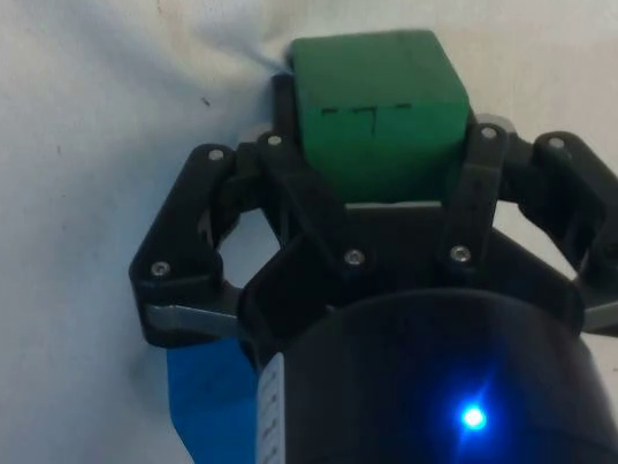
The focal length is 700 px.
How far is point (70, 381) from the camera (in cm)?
32.8
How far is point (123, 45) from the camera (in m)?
0.23
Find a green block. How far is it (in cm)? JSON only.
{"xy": [383, 104], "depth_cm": 19.6}
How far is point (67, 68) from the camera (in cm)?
23.8
